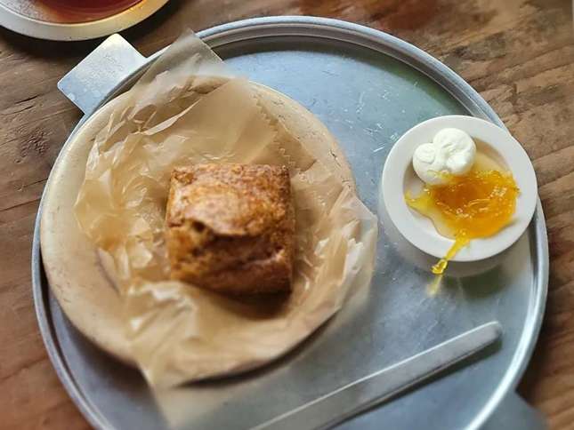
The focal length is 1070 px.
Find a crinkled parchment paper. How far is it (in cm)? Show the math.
Position in the image: (139, 209)
Edges: (152, 67), (267, 361)
Span in pixels = sqrt((267 - 152)**2 + (361 - 67)**2) = 316 px
Real span ~ 17.8 cm
Distance = focal length * real span / span in pixels = 1070 * 17.8 / 316 = 60.3 cm
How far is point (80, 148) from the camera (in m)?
0.620
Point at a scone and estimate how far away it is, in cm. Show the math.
Position in the image: (231, 227)
Edges: (181, 167), (283, 290)
Span in pixels = sqrt((283 - 181)**2 + (290 - 167)**2) = 160 px
Real span ~ 8.6 cm
Distance = focal length * real span / span in pixels = 1070 * 8.6 / 160 = 57.5 cm
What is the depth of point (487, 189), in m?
0.615
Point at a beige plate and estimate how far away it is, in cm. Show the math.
Position in the image: (83, 257)
Edges: (48, 275), (307, 110)
Span in pixels = sqrt((307 - 48)**2 + (275 - 110)**2) = 307 px
Real span ~ 17.3 cm
Distance = focal length * real span / span in pixels = 1070 * 17.3 / 307 = 60.3 cm
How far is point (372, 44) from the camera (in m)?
0.670
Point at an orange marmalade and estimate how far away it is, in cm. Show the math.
Position in the image: (468, 205)
Edges: (435, 226), (512, 177)
Span in pixels = sqrt((512 - 435)**2 + (226 - 177)**2) = 91 px
Real span ~ 5.3 cm
Distance = focal length * real span / span in pixels = 1070 * 5.3 / 91 = 62.3 cm
